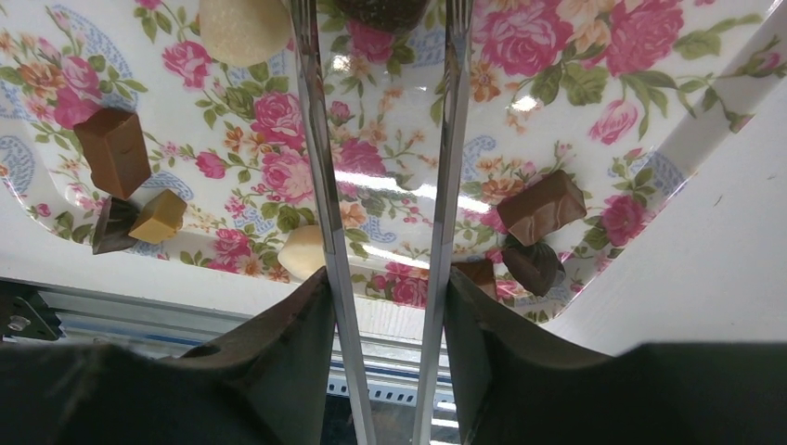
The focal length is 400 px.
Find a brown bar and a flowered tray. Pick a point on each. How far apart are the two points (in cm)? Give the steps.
Brown bar: pixel (548, 206), depth ~ 17.7 cm
Flowered tray: pixel (615, 83), depth ~ 15.1 cm
Difference across the image ~ 4.8 cm
Depth difference = 17.7 - 15.1 = 2.6 cm
Total distance = sqrt(difference across the image**2 + depth difference**2) = sqrt(4.8**2 + 2.6**2) = 5.5 cm
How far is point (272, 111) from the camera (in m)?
0.168
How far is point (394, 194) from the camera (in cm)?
19.6
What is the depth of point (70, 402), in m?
0.032
